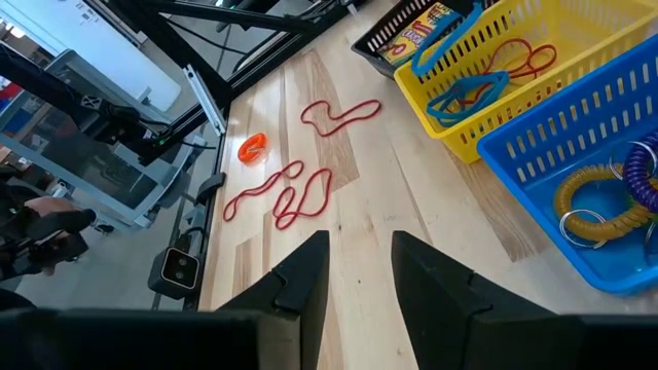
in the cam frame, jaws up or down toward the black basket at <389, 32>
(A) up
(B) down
A
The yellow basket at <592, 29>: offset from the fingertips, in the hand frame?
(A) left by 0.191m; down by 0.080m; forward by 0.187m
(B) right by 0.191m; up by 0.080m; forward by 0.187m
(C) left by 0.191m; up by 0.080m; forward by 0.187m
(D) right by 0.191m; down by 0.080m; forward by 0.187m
B
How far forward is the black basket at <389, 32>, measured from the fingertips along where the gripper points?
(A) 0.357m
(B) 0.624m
A
